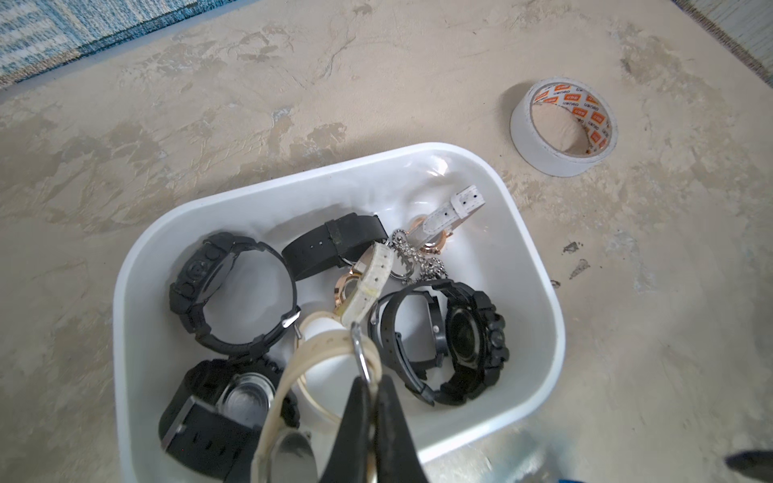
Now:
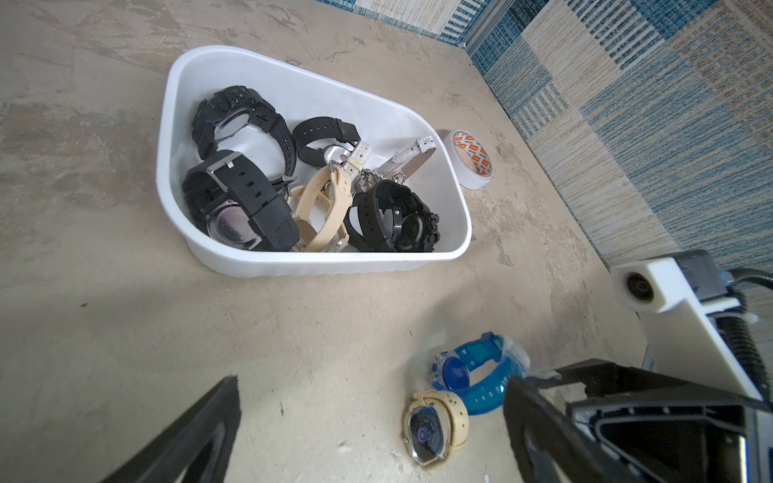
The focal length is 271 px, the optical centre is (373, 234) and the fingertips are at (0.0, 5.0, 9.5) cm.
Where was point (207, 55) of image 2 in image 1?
[150, 240]
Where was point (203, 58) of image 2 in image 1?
[147, 247]
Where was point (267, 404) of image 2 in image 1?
out of view
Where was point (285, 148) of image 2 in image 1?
[286, 266]
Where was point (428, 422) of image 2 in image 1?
out of view
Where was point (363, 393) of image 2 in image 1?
out of view
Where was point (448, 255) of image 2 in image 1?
[524, 410]
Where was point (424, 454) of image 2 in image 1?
out of view
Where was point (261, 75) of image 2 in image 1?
[223, 212]
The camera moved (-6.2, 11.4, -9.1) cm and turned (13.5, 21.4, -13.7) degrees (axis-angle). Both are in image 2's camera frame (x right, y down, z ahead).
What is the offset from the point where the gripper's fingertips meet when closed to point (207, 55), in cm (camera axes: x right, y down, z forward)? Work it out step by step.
In image 1: (150, 240)
Lens distortion: small
Corrected for the turn = (150, 240) rotated by (-13.5, -21.4, 13.7) degrees = (-117, 225)
Disparity in x = -117 - 207 = -324 px
Pixels from centre = -117 - 373 = -490 px
Depth = (focal length * move right - pixels from centre * move ahead) / disparity = (271 * (-6.2) - (-490) * (-9.1)) / (-324) = (-1680.2 - 4459) / (-324) = -6139.2 / (-324) = 18.9 cm
Right of the camera ≈ -11.5 cm
Down from the camera ≈ -11.7 cm
Offset = (right, down, depth) - fingertips = (-11.5, -11.7, 18.9) - (0.0, 5.0, 9.5) = (-11.5, -16.7, 9.4) cm
Between the fingers? no
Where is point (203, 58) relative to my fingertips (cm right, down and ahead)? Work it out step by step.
In image 1: (147, 247)
Lens distortion: small
Corrected for the turn = (147, 247) rotated by (-13.5, -21.4, 13.7) degrees = (-132, 234)
Disparity in x = -132 - 203 = -335 px
Pixels from centre = -132 - 373 = -505 px
Depth = (focal length * move right - pixels from centre * move ahead) / disparity = (271 * (-6.2) - (-505) * (-9.1)) / (-335) = (-1680.2 - 4595.5) / (-335) = -6275.7 / (-335) = 18.7 cm
Right of the camera ≈ -11.8 cm
Down from the camera ≈ -11.4 cm
Offset = (right, down, depth) - fingertips = (-11.8, -11.4, 18.7) - (0.0, 5.0, 9.5) = (-11.8, -16.4, 9.2) cm
Between the fingers? no
